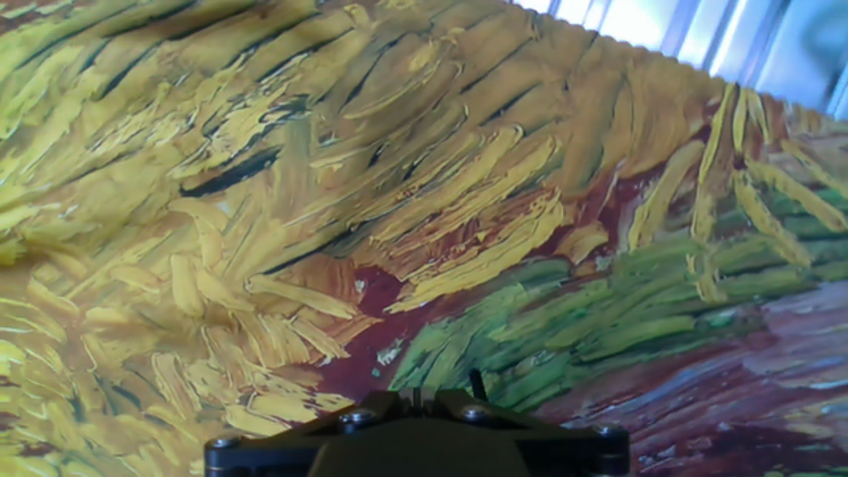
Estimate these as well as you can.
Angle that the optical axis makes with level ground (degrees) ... 82 degrees
